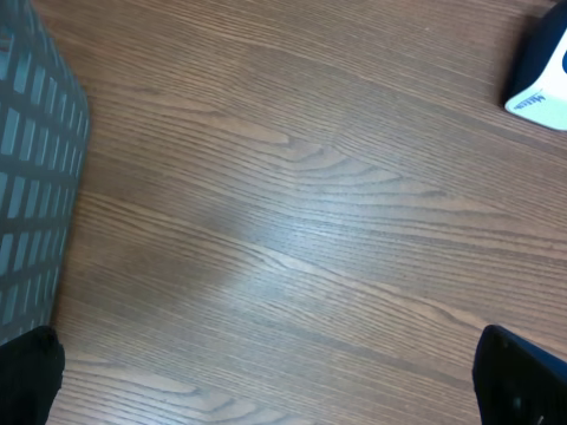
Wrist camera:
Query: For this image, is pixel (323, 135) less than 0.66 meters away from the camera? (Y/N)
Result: Y
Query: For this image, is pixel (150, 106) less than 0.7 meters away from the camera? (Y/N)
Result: Y
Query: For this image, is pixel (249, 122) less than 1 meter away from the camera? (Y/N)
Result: Y
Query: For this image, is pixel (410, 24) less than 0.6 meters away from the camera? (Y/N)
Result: Y
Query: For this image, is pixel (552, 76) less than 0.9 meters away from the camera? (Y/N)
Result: Y
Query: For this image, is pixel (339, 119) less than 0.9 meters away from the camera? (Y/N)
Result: Y
